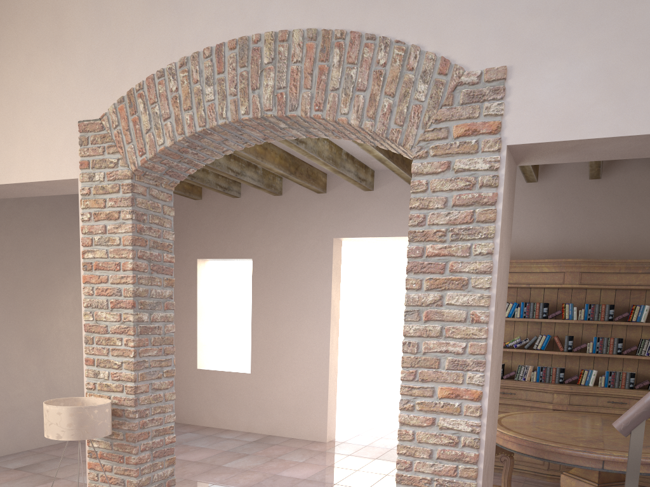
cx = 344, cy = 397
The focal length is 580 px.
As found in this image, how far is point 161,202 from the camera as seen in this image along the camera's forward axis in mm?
3766

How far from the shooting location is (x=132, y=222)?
11.7ft

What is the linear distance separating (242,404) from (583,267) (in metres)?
3.97

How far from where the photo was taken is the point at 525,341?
5291 millimetres

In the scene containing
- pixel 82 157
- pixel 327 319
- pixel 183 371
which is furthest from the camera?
pixel 183 371

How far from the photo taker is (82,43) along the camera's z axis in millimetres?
3542

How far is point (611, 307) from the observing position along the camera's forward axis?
4.98 m

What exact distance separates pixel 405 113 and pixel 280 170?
2662mm

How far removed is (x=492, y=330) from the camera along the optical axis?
2.77m

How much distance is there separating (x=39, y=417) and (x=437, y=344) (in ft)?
14.9

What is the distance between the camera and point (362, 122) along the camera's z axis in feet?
9.50

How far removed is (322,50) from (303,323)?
11.9ft

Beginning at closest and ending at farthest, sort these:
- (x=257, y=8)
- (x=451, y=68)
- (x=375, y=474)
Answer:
(x=451, y=68), (x=257, y=8), (x=375, y=474)

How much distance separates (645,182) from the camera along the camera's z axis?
4.95m

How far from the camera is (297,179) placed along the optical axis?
18.1 feet

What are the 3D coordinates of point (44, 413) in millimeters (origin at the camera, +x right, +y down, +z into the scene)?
(-1809, 97, 3472)

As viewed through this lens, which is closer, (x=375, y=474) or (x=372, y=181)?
(x=375, y=474)

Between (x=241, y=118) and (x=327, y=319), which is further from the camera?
(x=327, y=319)

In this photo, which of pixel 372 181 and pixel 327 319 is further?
pixel 327 319

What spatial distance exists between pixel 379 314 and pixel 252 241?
3067 millimetres

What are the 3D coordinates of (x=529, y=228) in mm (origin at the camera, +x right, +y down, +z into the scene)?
(1721, -1572, 5363)

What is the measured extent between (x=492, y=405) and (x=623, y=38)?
1.70m

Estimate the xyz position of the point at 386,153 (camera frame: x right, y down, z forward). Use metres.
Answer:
(0.34, -1.97, 4.65)
